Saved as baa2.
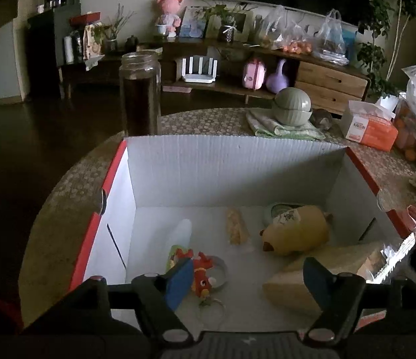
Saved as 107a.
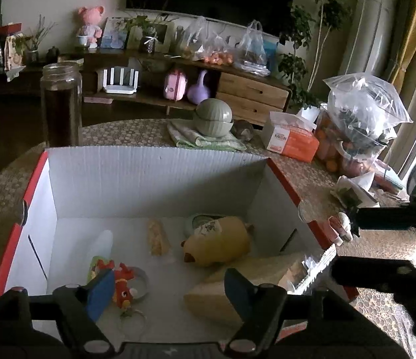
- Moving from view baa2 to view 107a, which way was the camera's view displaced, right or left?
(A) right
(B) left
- (A)
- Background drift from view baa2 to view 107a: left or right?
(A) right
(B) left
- (B)
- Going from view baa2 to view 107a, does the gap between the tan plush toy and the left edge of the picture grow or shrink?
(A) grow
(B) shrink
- (B)
